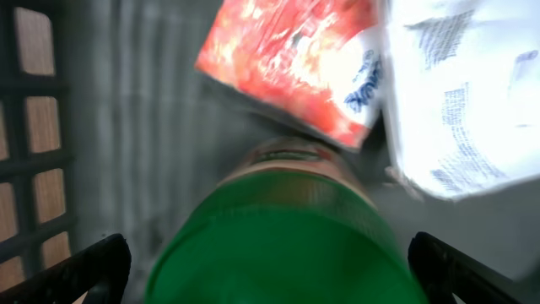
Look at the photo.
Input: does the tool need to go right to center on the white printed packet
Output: yes
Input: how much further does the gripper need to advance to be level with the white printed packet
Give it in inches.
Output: Still 0.9 inches.
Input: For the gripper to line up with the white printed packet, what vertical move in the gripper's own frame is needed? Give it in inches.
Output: Estimate: 2.6 inches up.
